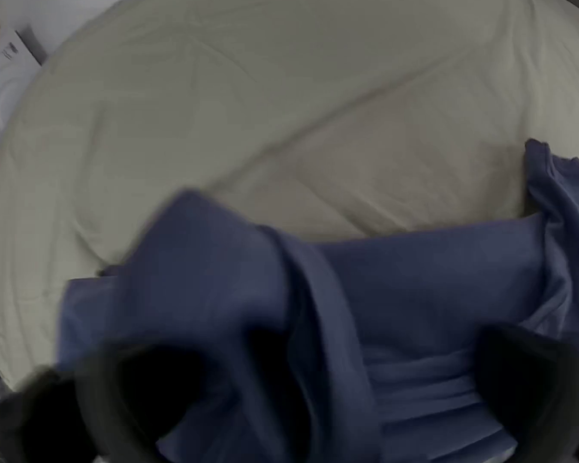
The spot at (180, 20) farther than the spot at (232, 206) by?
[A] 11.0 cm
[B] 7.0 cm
[B] 7.0 cm
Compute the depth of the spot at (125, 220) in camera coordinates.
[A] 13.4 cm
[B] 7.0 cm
[A] 13.4 cm
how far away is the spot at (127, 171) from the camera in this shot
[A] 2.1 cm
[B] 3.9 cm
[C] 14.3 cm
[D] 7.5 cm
[C] 14.3 cm
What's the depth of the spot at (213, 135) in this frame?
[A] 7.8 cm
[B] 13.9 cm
[B] 13.9 cm
